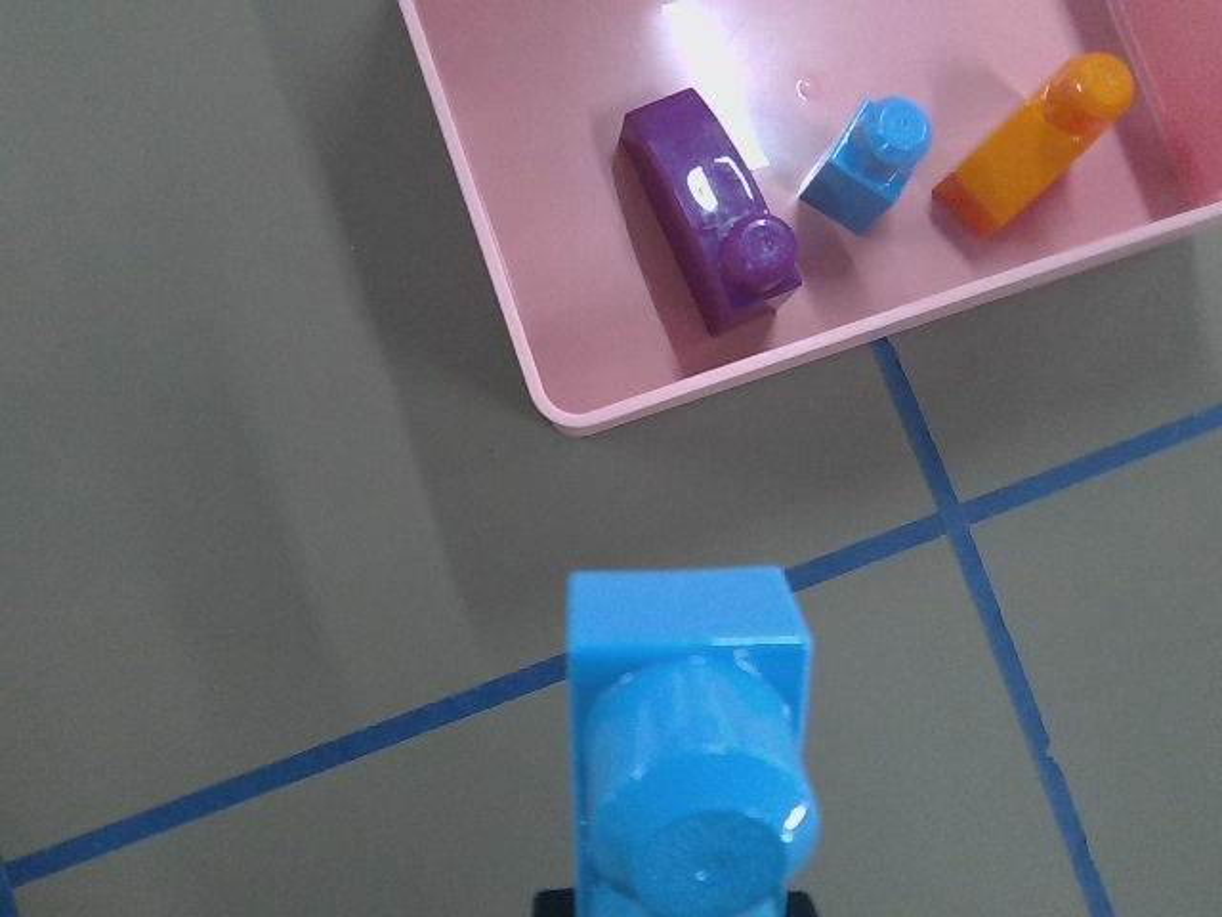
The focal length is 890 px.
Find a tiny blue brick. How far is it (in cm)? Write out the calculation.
Position in the image: (860, 180)
Endpoints: (834, 218), (908, 102)
Apparent size = √((908 − 834)² + (218 − 102)²) = 138 px
True size ≈ 5.7 cm
Depth = focal length × true size ÷ apparent size = 890 × 5.7 ÷ 138 = 36.8 cm
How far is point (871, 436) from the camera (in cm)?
37.3
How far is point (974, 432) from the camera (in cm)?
37.7
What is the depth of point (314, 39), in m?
0.375
